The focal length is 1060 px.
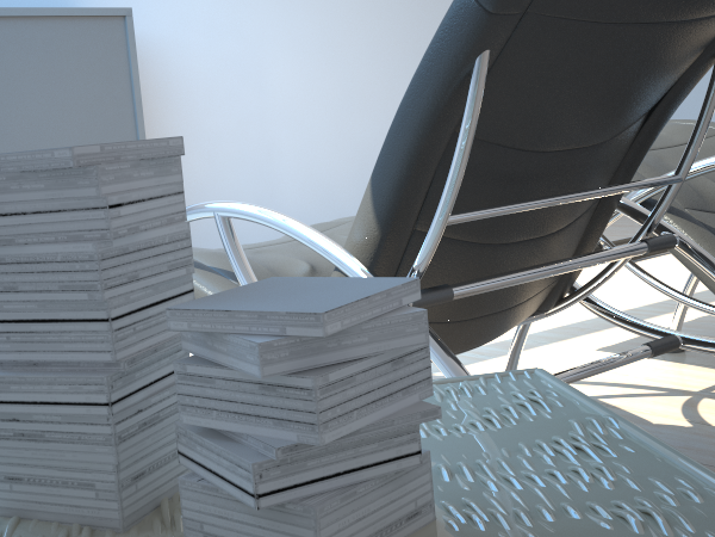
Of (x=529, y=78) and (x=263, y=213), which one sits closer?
(x=529, y=78)

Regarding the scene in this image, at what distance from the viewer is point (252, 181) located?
5.98 meters

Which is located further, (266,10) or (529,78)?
(266,10)

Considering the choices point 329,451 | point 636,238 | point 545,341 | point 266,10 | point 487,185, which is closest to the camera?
point 329,451

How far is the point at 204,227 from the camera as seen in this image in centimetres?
579

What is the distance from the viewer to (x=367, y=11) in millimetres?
6478

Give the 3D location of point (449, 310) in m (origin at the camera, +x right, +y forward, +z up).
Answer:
(0.17, 1.98, -0.08)

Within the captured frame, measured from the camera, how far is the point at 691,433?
256 centimetres

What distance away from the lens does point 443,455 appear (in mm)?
925

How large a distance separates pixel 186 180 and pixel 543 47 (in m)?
4.28

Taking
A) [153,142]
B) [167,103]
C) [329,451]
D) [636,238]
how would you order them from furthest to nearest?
[167,103] → [636,238] → [153,142] → [329,451]

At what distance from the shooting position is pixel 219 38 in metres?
5.80

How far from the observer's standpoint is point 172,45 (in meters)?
5.60

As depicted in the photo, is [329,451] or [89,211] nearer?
[329,451]

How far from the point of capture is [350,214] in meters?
6.47

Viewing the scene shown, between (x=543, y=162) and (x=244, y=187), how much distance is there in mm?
4242

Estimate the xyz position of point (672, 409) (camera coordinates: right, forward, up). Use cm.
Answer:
(79, 276, -36)

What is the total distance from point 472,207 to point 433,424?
2.78 ft

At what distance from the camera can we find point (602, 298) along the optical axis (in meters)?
4.34

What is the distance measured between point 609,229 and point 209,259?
464 cm

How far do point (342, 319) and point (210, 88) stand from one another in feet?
17.3

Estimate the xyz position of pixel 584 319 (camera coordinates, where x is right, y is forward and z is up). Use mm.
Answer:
(828, 3972, -184)

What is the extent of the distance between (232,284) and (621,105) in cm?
86
